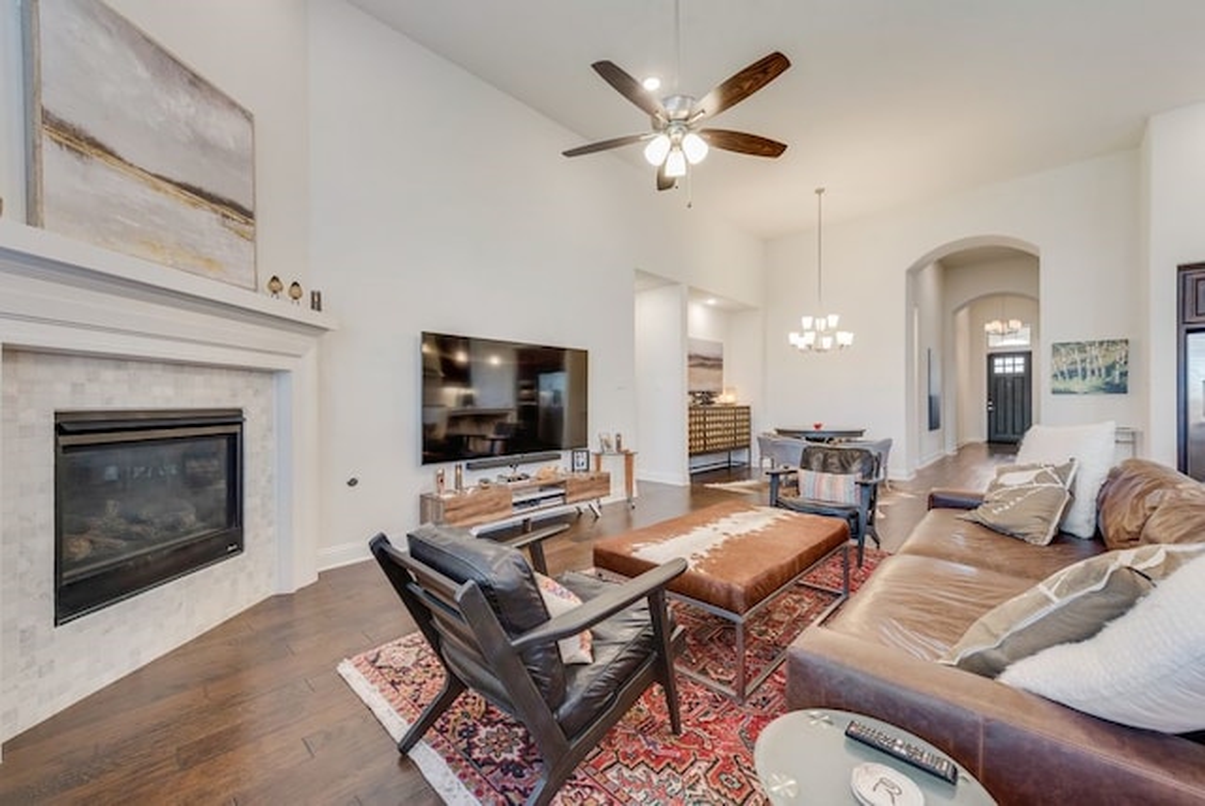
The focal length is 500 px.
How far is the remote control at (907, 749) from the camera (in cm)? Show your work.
Opposite edges: (847, 725), (958, 776)
Real size across the view ≈ 22.5 cm
Apparent size = √((958 − 847)² + (776 − 725)²) = 122 px
Depth = focal length × real size ÷ apparent size = 500 × 22.5 ÷ 122 = 92.2 cm
